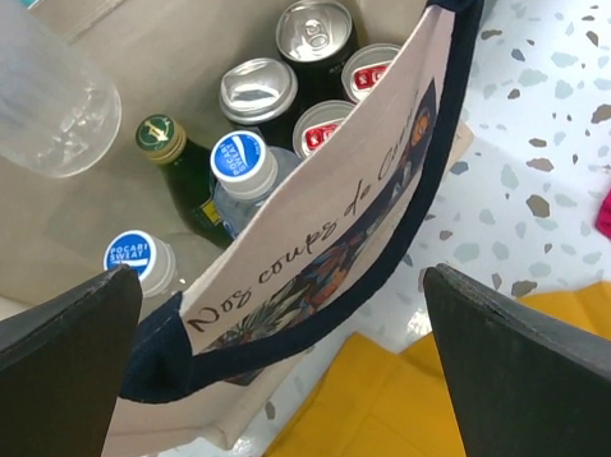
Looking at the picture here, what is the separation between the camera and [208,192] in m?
0.337

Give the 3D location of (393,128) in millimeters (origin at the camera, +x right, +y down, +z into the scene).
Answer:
(39, -45, 226)

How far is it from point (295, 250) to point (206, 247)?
86 mm

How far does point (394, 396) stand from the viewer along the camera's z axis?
1.133 ft

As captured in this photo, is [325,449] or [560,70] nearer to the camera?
[325,449]

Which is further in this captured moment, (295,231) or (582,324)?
(582,324)

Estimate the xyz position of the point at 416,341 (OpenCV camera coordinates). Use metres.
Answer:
(0.086, 0.088, 0.399)

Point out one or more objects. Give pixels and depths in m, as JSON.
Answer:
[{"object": "green bottle", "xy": [162, 138], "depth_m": 0.289}]

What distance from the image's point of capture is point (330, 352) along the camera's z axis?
0.411 m

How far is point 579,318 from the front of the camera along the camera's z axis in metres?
0.356

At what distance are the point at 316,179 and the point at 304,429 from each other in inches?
8.50

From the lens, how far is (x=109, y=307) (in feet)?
0.401

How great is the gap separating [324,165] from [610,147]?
328mm

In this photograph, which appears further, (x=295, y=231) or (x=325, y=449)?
(x=325, y=449)

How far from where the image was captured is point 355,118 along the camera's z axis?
0.655ft

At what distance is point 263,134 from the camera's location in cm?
34.1

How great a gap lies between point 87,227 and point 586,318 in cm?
34.5

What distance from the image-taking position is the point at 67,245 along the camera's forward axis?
319 mm
